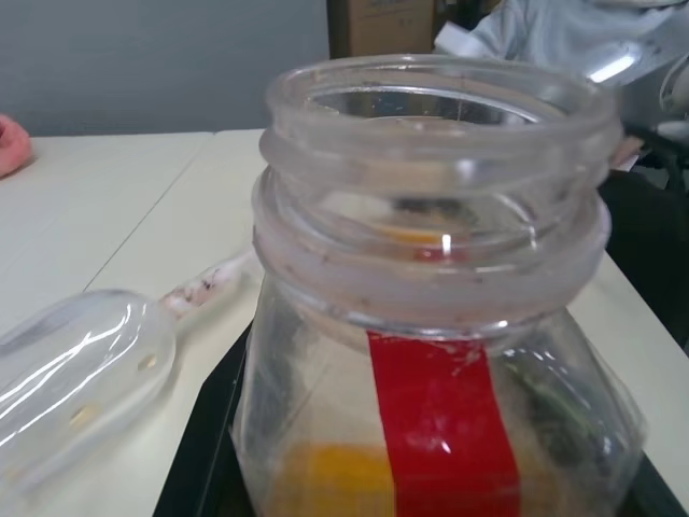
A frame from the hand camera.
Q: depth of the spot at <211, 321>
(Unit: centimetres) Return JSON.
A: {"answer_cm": 27.0}
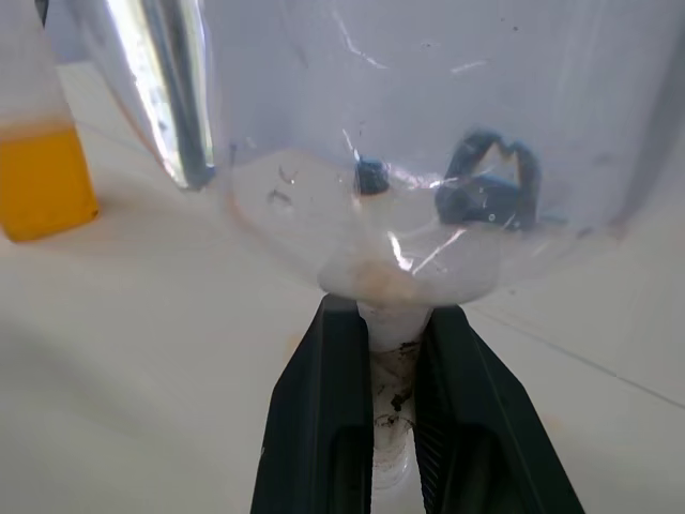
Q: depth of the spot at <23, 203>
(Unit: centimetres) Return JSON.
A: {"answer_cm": 23.5}
